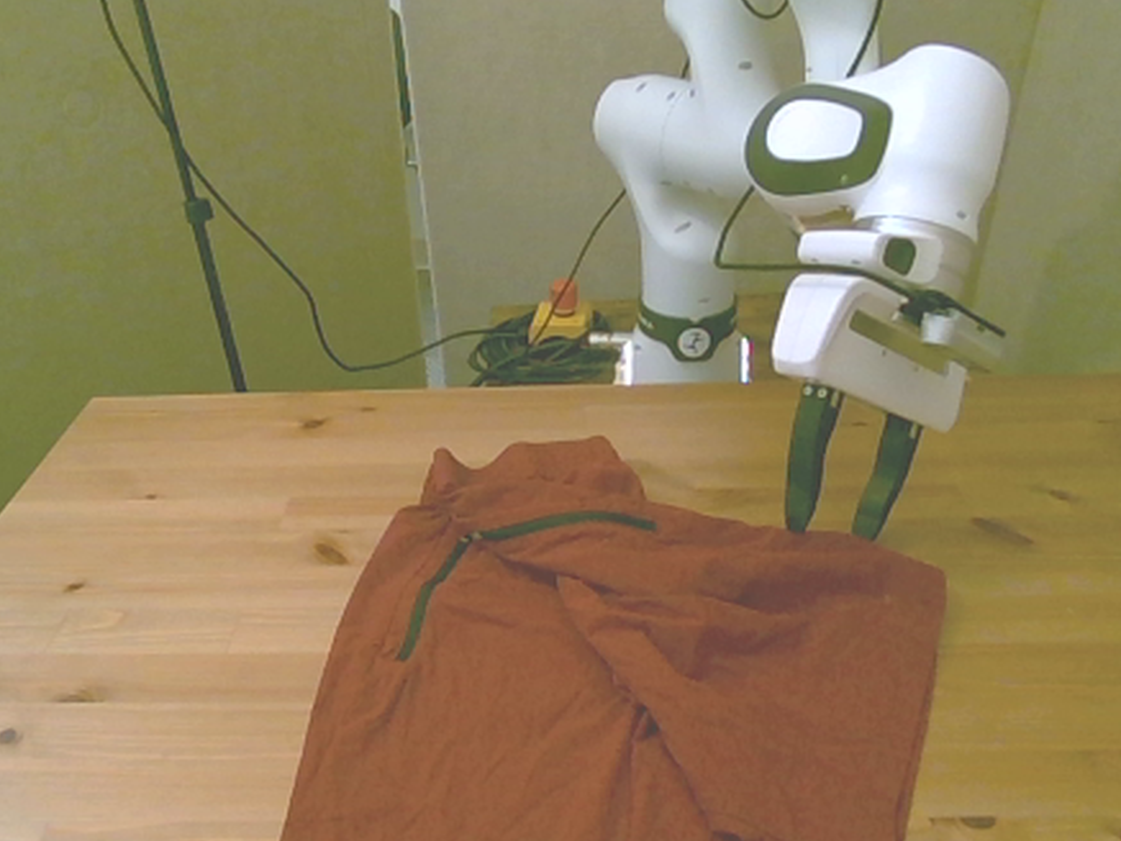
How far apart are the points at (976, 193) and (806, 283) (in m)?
0.137
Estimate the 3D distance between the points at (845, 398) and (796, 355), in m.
0.059
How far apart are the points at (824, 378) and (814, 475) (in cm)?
6.7
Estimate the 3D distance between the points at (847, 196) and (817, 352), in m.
0.140
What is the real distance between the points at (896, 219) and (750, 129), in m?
0.125
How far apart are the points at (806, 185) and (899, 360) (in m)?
0.139
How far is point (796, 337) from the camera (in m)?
0.655
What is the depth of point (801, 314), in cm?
65.7
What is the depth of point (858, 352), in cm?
67.1
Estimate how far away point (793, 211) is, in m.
0.747
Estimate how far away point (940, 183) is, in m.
0.676
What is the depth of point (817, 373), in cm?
65.1
